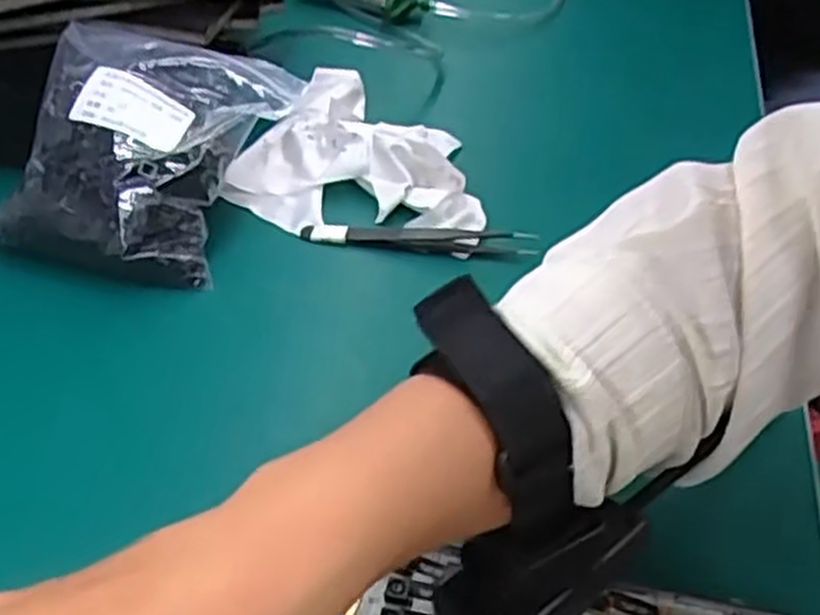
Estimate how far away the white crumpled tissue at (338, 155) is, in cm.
51.1
